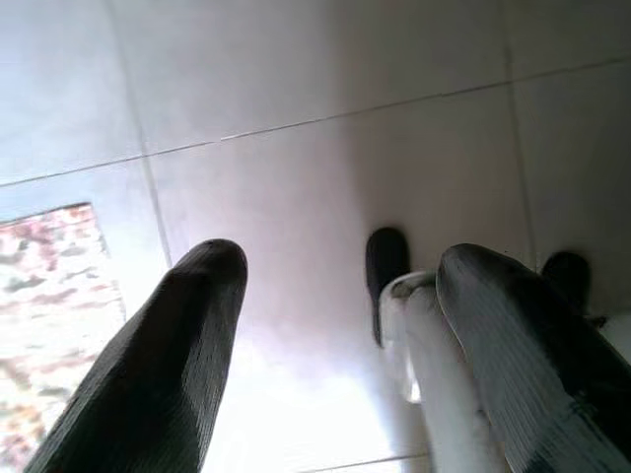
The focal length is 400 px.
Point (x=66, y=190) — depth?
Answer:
Approximately 25.8 in.
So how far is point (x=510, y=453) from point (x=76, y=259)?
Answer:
Approximately 29.4 in.
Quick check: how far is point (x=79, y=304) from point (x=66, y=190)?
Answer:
Approximately 7.6 in.
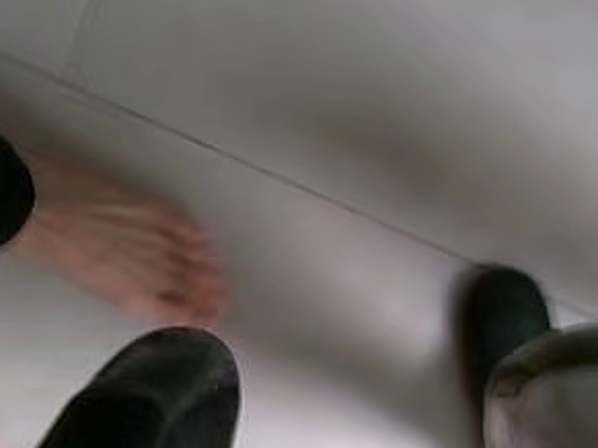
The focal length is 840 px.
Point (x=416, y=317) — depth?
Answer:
Approximately 24.2 in.
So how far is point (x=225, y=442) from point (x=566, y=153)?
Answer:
Approximately 21.1 in.
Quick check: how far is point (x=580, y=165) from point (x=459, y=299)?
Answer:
Approximately 5.2 in.
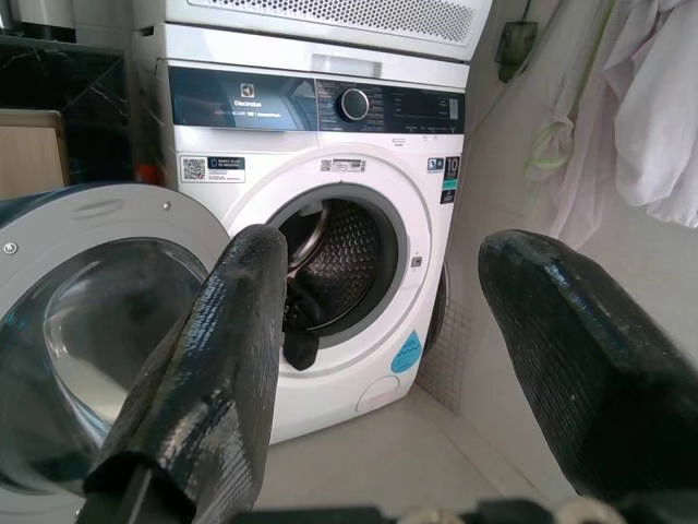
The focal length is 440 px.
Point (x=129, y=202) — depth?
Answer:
Approximately 20.3 in.
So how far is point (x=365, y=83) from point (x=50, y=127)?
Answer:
Approximately 19.6 in.
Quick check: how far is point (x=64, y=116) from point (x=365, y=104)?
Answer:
Approximately 18.3 in.
